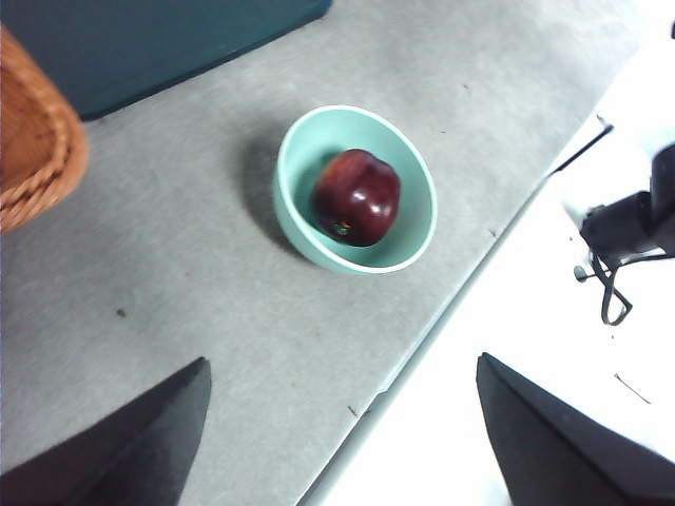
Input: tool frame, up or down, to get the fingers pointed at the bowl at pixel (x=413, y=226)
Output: Down.
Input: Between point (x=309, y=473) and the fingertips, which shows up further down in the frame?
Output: Point (x=309, y=473).
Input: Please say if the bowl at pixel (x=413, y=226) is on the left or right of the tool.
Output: Right.
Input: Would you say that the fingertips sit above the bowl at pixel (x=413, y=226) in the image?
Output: No.
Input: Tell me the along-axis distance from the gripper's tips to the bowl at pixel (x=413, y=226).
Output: 0.226 metres.
